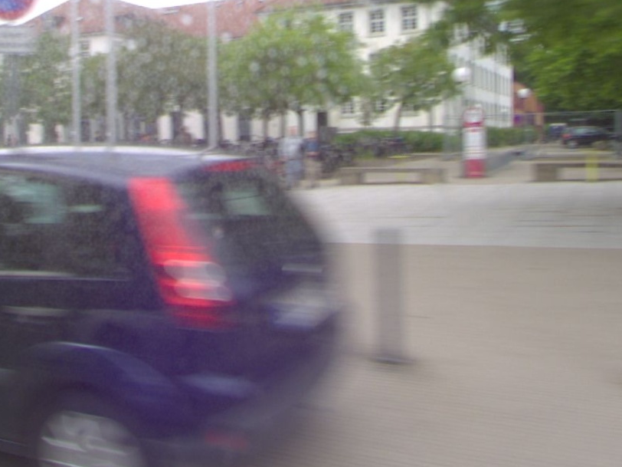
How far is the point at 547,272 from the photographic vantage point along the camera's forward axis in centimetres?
822

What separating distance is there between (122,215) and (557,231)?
954 cm

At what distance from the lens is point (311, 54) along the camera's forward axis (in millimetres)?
26920

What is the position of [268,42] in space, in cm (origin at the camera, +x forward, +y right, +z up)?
(2478, -142, 611)

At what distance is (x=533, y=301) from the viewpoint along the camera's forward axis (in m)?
6.89

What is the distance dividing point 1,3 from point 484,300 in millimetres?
4790

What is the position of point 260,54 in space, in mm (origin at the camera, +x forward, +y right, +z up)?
(24716, -1717, 5699)

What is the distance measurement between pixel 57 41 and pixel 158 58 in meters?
6.17

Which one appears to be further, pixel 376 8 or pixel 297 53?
pixel 376 8

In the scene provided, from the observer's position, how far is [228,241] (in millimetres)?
3239

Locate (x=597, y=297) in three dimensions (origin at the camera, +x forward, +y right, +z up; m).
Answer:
(7.07, 2.44, -0.51)

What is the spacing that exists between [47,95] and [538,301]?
107 feet

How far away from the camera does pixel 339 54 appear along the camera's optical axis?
1068 inches

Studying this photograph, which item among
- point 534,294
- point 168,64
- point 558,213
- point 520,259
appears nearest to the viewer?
point 534,294

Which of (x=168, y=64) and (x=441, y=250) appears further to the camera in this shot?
(x=168, y=64)

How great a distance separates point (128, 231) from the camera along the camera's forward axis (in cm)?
284

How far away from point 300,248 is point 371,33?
58441 mm

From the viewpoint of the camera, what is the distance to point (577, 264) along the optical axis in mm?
8584

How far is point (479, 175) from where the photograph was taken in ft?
78.7

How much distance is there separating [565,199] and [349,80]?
12.3 m

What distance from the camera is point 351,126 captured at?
60.7 metres

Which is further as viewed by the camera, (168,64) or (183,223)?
(168,64)

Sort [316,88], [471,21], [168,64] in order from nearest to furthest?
[471,21]
[316,88]
[168,64]
